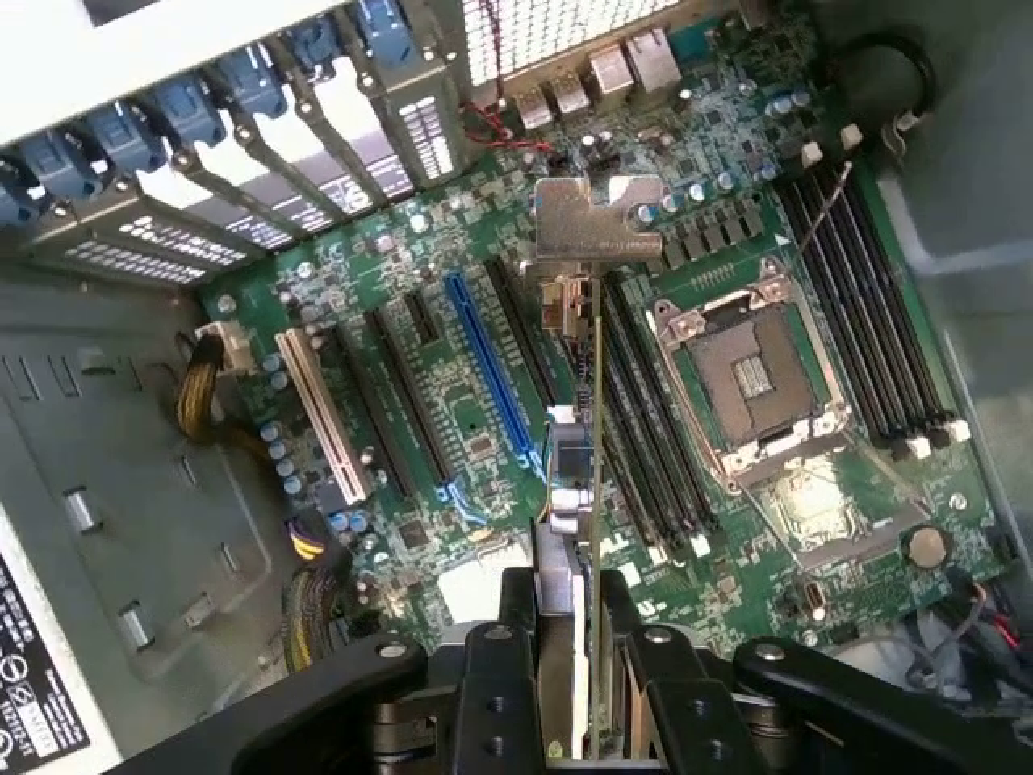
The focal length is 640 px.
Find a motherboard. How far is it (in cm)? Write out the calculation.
Location: (794, 488)
Edges: (326, 523), (905, 272)
Apparent size = sqrt((905 - 326)**2 + (523 - 272)**2) = 631 px
Actual size ~ 30.5 cm
Depth = focal length * actual size / apparent size = 640 * 30.5 / 631 = 30.9 cm
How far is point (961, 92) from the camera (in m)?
0.24
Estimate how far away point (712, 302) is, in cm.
29.9
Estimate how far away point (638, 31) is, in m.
0.27
